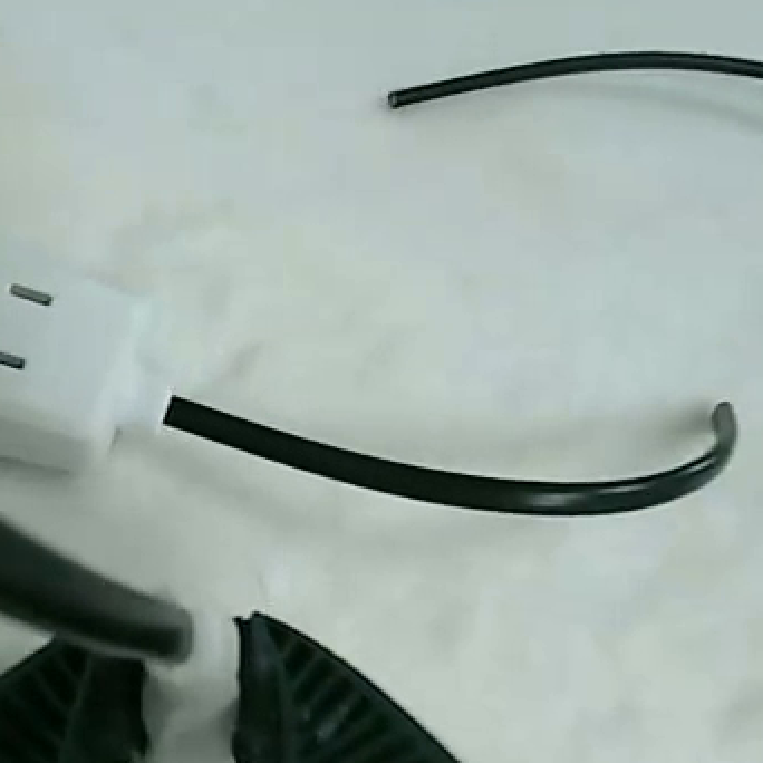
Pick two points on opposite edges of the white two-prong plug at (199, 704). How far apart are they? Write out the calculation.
Physical span ≈ 1.1 cm
Endpoints: (143, 704), (237, 704)
Apparent span = 237 - 143 = 94 px
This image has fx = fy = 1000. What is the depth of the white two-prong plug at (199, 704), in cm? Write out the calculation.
Depth = focal length * physical span / apparent span = 1000 * 1.1 / 94 = 11.7 cm
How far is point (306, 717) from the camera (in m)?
0.112
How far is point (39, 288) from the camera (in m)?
0.153
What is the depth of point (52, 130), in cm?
17.4
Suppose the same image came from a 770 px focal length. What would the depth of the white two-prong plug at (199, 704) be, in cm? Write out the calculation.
Depth = focal length * physical span / apparent span = 770 * 1.1 / 94 = 9.0 cm
